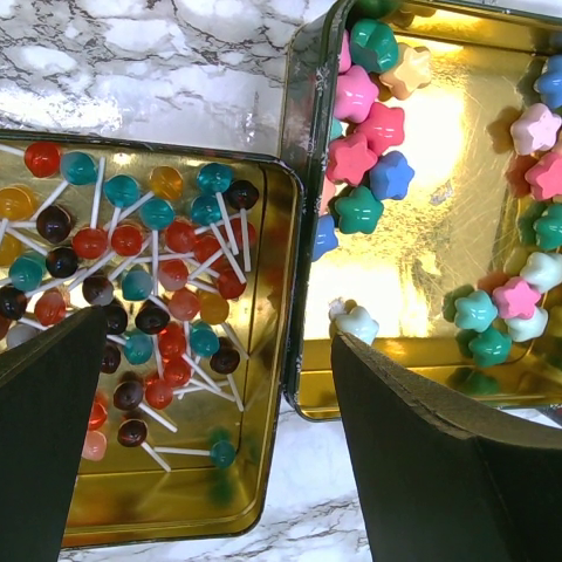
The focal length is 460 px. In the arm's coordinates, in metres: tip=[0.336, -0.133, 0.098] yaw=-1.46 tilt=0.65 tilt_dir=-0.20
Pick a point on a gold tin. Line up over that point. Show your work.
Gold tin: pixel (438, 239)
Spot straight below the gripper: (186, 289)
Offset right in the picture: about 0.135 m
Offset up in the picture: about 0.018 m
Picture right, in the arm's axes = (cos(yaw), sin(yaw)) = (cos(-1.46), sin(-1.46)) = (0.111, -0.994)
Picture up, in the arm's axes = (-sin(yaw), cos(yaw)) = (0.994, 0.111)
Move = offset right * picture right + offset up * picture up = 0.135 * (0.111, -0.994) + 0.018 * (0.994, 0.111) = (0.033, -0.132) m
New position = tip + move = (0.336, -0.133) + (0.033, -0.132) = (0.369, -0.265) m
Distance to move = sqrt(0.033^2 + (-0.132)^2) = 0.136 m
Already lined up (within 0.02 m)? 0.136 >= 0.02, so no
